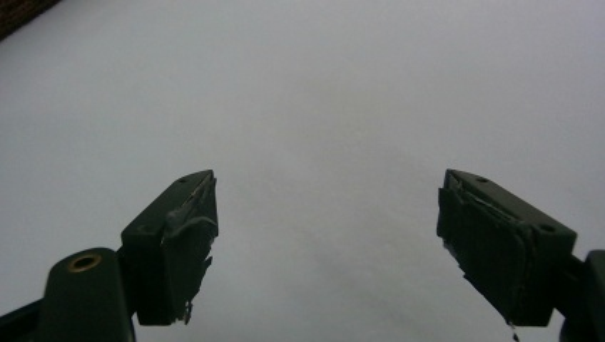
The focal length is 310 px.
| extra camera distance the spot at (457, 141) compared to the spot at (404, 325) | 4 centimetres |
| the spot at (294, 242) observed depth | 17 centimetres |
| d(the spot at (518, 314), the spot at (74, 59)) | 33 centimetres |
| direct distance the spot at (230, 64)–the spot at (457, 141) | 17 centimetres |
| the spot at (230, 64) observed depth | 24 centimetres |
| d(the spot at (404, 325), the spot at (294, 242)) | 7 centimetres |
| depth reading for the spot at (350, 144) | 19 centimetres |
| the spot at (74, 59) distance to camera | 26 centimetres |
